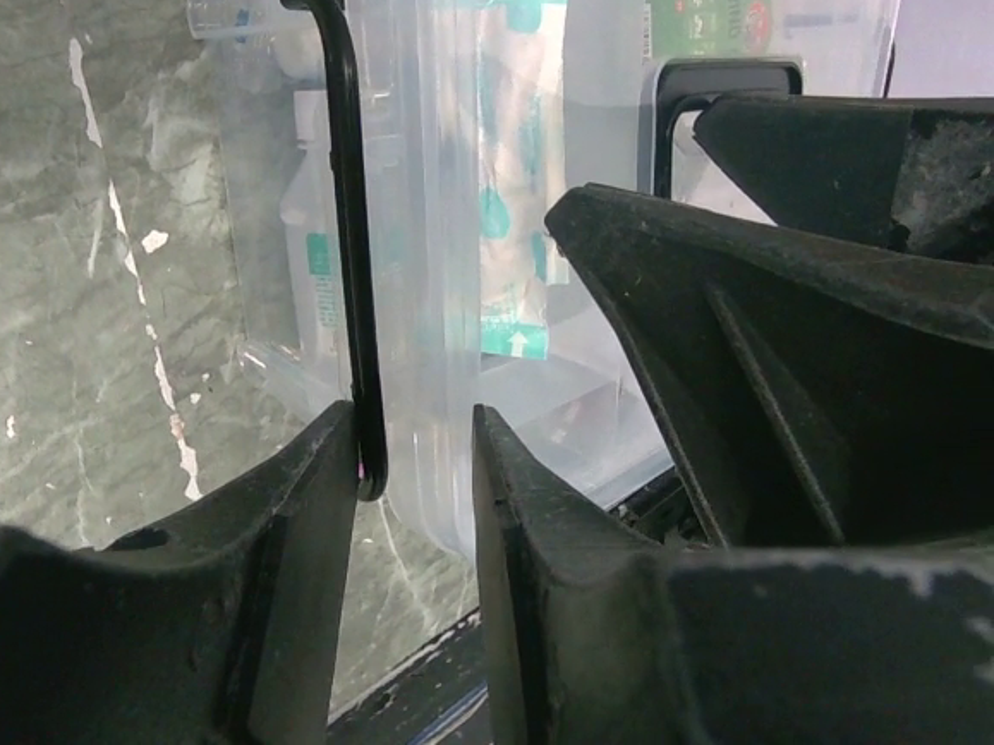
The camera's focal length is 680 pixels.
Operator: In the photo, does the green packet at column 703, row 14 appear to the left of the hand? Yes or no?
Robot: No
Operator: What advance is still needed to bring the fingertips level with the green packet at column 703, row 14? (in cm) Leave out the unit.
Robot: 9.7
